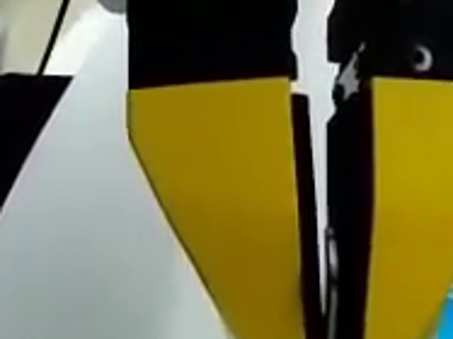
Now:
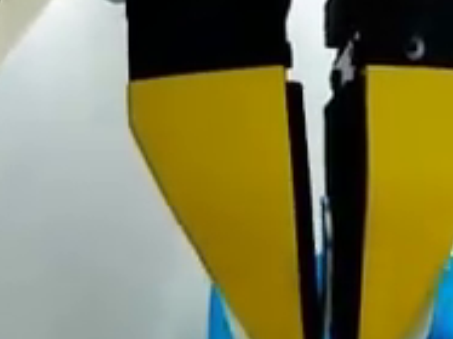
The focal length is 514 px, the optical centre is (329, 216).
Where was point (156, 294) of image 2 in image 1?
hidden
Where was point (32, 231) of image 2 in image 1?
[146, 252]
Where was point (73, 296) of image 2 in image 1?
[205, 323]
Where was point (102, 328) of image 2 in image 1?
out of view
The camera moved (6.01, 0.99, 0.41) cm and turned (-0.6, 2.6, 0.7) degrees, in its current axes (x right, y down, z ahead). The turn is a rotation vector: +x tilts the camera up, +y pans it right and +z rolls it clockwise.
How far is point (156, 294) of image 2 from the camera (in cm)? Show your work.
Same point in image 1: hidden, so can't triangulate
Depth by eye ~ 24.8 cm
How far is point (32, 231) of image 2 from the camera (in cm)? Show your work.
Same point in image 1: (146, 252)
Lens distortion: too large to triangulate
Depth by eye ~ 26.6 cm
